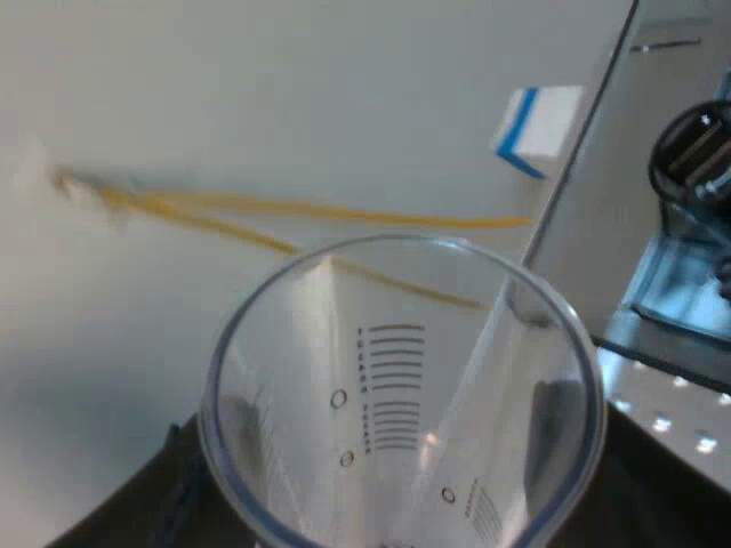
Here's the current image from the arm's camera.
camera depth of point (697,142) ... 0.210 m
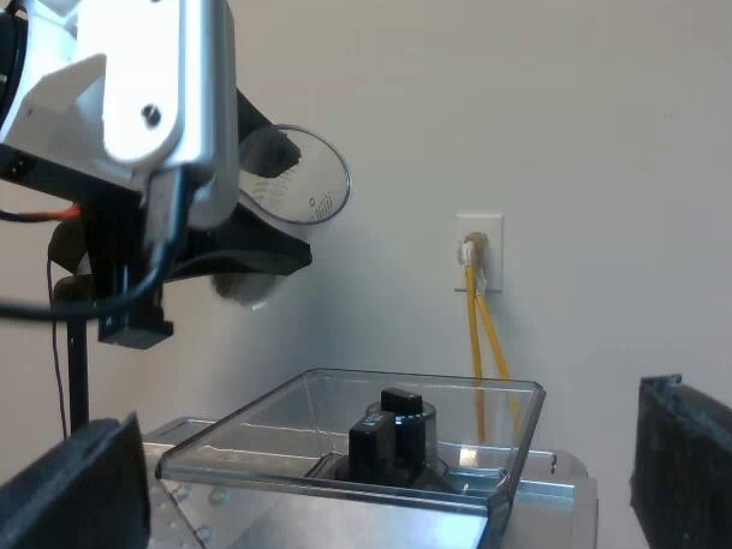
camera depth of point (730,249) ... 1.110 m
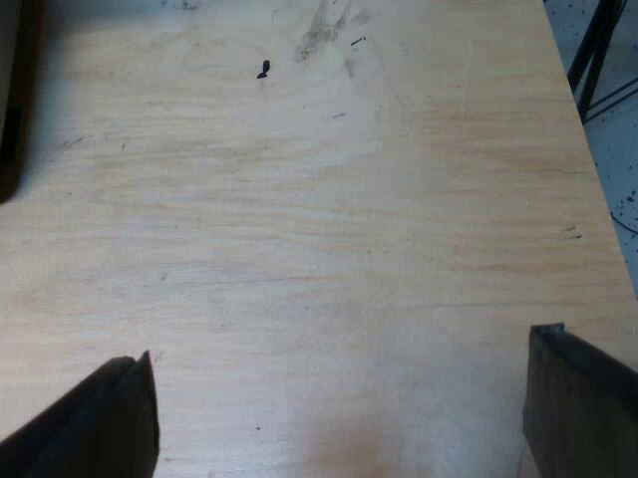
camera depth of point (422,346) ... 0.267 m
